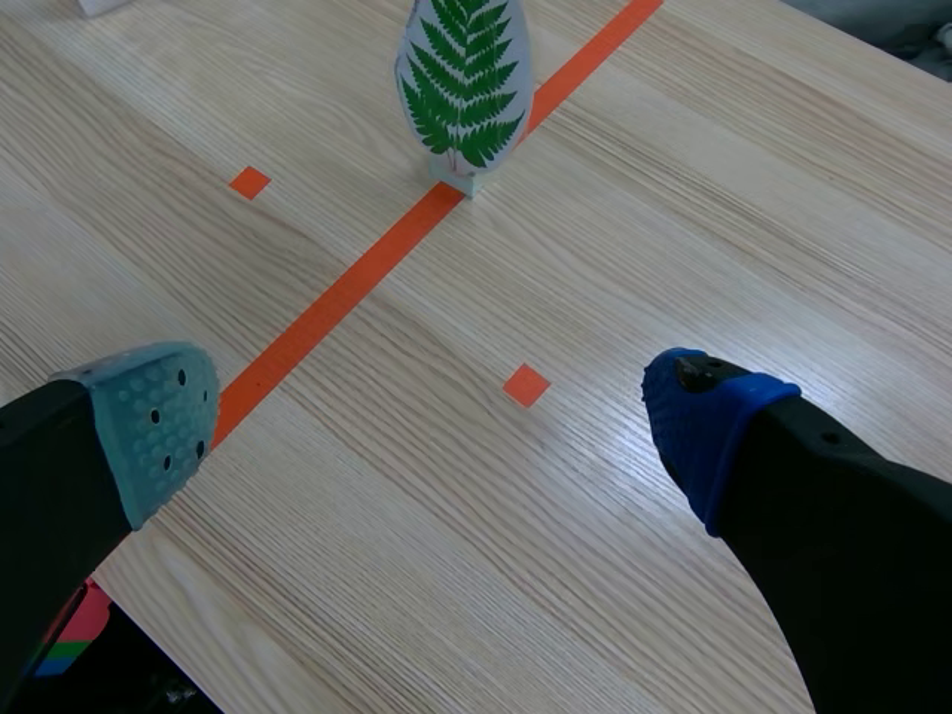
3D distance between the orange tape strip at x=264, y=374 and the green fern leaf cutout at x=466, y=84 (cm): 19.2
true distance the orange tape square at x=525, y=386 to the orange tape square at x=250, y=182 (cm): 22.0
